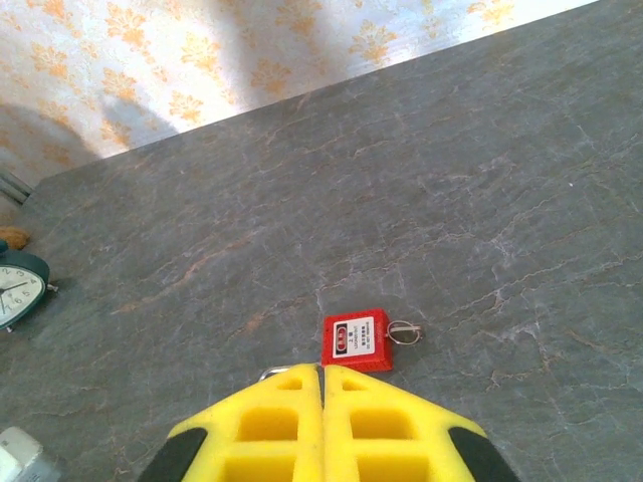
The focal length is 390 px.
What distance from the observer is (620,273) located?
249 mm

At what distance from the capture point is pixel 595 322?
238mm

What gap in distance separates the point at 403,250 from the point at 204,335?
19.1 cm

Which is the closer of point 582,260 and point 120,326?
point 582,260

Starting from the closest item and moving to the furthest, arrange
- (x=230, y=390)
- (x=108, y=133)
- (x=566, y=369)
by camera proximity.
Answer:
(x=566, y=369) < (x=230, y=390) < (x=108, y=133)

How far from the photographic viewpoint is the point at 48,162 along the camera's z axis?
27.34 inches

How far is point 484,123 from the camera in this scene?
0.375 m

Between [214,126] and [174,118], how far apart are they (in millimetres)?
68

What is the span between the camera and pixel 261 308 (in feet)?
1.129

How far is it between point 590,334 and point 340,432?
9.26 inches

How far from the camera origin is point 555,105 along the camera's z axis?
354 millimetres

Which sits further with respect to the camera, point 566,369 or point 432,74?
point 432,74

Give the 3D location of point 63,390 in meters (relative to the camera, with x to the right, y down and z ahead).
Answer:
(-0.254, 0.148, 0.377)

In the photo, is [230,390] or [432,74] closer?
[230,390]

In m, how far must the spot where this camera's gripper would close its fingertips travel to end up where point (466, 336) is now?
0.197

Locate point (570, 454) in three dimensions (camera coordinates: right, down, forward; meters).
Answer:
(0.130, 0.115, 0.206)

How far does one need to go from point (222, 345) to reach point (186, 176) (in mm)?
279

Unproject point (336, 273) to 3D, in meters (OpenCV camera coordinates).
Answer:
(0.009, 0.031, 0.336)

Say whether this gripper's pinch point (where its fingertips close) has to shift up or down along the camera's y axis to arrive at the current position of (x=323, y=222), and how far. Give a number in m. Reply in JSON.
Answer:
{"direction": "up", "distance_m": 0.050}

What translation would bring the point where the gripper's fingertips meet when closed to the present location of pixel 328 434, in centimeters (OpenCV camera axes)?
(0.0, -0.4, -3.1)

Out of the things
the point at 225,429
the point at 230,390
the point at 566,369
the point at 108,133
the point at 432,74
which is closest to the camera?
the point at 225,429

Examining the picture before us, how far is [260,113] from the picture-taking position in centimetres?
55.4

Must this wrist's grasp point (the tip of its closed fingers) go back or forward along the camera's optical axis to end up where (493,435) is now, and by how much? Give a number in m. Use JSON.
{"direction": "forward", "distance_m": 0.130}

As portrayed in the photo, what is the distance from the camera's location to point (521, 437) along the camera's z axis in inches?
8.58

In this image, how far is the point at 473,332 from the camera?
0.861 feet

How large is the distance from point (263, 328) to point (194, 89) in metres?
0.389

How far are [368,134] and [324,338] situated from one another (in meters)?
0.246
